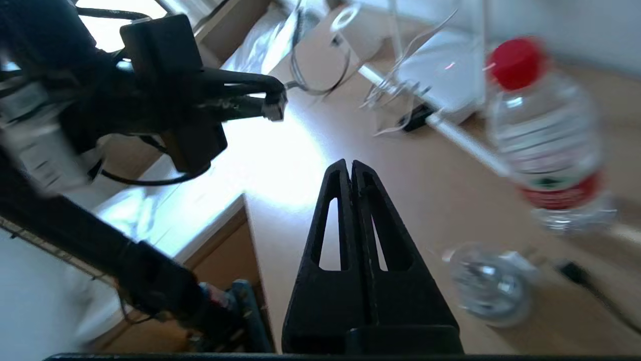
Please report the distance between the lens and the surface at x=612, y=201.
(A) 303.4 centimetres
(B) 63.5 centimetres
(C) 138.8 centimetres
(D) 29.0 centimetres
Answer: (D) 29.0 centimetres
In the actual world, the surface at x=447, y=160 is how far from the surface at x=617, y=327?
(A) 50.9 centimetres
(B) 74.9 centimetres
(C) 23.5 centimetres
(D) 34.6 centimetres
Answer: (C) 23.5 centimetres
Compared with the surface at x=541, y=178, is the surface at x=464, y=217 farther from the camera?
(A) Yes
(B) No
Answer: (A) Yes
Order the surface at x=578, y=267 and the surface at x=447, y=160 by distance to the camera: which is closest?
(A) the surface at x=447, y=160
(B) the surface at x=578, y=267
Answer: (B) the surface at x=578, y=267
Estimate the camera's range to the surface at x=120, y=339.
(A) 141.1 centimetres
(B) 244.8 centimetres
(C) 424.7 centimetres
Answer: (A) 141.1 centimetres
